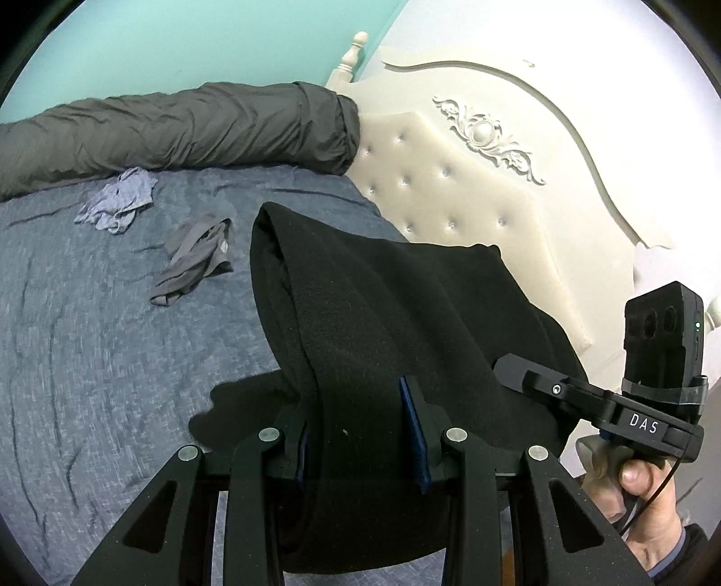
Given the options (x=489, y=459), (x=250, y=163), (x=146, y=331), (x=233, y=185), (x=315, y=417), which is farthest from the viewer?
(x=250, y=163)

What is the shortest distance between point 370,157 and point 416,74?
0.32 m

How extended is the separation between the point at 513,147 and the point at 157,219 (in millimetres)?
827

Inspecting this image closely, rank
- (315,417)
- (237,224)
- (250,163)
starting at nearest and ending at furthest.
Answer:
(315,417), (237,224), (250,163)

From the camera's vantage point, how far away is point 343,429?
81 mm

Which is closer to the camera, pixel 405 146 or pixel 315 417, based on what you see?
pixel 315 417

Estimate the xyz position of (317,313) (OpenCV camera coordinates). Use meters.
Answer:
(-0.017, 0.002, 0.104)

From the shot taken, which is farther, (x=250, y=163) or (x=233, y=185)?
(x=250, y=163)

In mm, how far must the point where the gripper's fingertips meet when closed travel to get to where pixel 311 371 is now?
44

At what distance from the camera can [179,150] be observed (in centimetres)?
54.5

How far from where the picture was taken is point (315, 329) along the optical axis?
99 mm

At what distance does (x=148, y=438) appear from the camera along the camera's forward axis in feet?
0.83

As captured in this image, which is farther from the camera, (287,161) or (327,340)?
(287,161)

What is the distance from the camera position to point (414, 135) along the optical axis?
0.67m

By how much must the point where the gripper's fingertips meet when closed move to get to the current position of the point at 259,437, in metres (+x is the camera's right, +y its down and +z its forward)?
(-0.029, 0.003, -0.060)

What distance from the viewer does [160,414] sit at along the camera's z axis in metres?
0.28

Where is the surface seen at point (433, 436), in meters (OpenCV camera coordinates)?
(0.021, 0.038, 0.073)

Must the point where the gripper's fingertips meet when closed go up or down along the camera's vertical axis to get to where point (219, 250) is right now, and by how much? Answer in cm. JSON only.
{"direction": "up", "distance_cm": 14.0}

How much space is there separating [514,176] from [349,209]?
1.524 ft

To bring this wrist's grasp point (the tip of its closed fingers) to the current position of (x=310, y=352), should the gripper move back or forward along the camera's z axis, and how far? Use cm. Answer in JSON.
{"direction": "back", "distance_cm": 3.8}

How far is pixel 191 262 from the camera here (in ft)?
1.37

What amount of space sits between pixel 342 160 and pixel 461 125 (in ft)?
1.36

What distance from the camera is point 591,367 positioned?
457mm

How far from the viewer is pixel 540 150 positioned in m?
0.45

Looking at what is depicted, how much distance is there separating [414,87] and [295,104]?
0.37m

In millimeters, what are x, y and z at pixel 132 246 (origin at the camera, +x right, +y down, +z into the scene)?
(-460, -122, 407)
